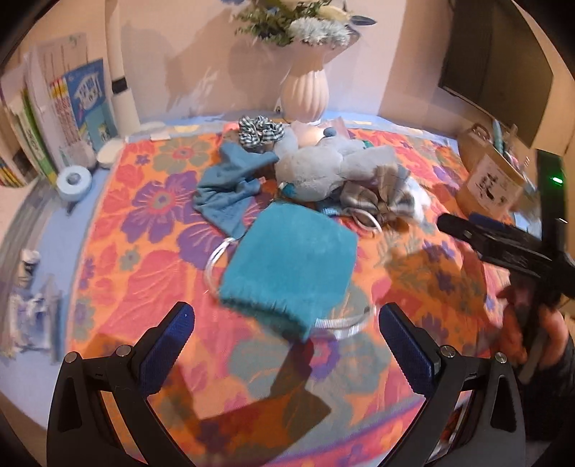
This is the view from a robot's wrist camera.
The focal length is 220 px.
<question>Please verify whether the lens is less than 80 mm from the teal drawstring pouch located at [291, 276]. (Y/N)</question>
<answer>N</answer>
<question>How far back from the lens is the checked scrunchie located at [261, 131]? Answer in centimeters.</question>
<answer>25.7 cm</answer>
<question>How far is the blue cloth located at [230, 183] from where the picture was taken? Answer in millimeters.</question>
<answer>227 mm</answer>
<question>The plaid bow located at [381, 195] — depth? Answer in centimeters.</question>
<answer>20.1 cm</answer>
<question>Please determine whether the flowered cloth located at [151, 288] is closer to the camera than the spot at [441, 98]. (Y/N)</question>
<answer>Y</answer>
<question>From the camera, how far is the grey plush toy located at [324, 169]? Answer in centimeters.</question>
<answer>19.2 cm</answer>
